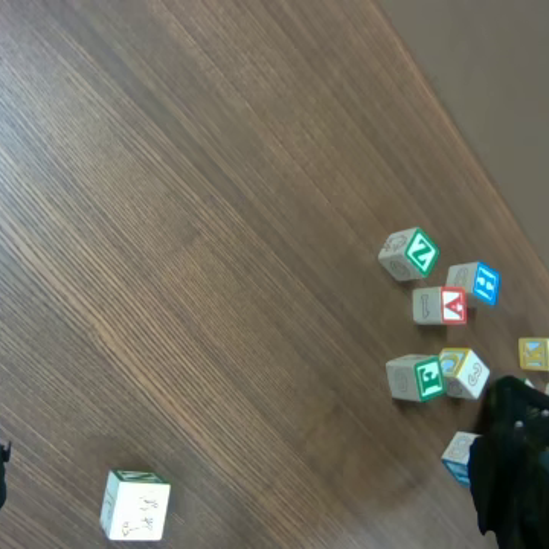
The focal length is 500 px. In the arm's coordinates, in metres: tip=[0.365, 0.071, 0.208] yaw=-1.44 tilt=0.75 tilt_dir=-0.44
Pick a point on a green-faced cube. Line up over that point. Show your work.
Green-faced cube: pixel (417, 383)
Where the gripper would land: (73, 383)
Offset right in the image ~ 0.241 m
Offset up in the image ~ 0.000 m
Image right, in the arm's axes = (cos(yaw), sin(yaw)) = (cos(-1.44), sin(-1.44)) = (0.130, -0.991)
Image up, in the arm's axes = (-sin(yaw), cos(yaw)) = (0.991, 0.130)
Move = offset right * image right + offset up * image up = 0.241 * (0.130, -0.991) + 0.000 * (0.991, 0.130) = (0.031, -0.239) m
Target = tip + move = (0.365, 0.071) + (0.031, -0.239) = (0.396, -0.168) m
Distance to move = sqrt(0.031**2 + (-0.239)**2) = 0.241 m
Lined up before the move (within 0.02 m)? 0.241 >= 0.02, so no
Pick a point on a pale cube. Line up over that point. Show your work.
Pale cube: pixel (464, 368)
Where the gripper would land: (73, 383)
Offset right in the image ~ 0.291 m
Offset up in the image ~ 0.010 m
Image right, in the arm's axes = (cos(yaw), sin(yaw)) = (cos(-1.44), sin(-1.44)) = (0.130, -0.991)
Image up, in the arm's axes = (-sin(yaw), cos(yaw)) = (0.991, 0.130)
Move = offset right * image right + offset up * image up = 0.291 * (0.130, -0.991) + 0.010 * (0.991, 0.130) = (0.048, -0.287) m
Target = tip + move = (0.365, 0.071) + (0.048, -0.287) = (0.413, -0.216) m
Distance to move = sqrt(0.048**2 + (-0.287)**2) = 0.291 m
Lined up before the move (within 0.02 m)? 0.291 >= 0.02, so no
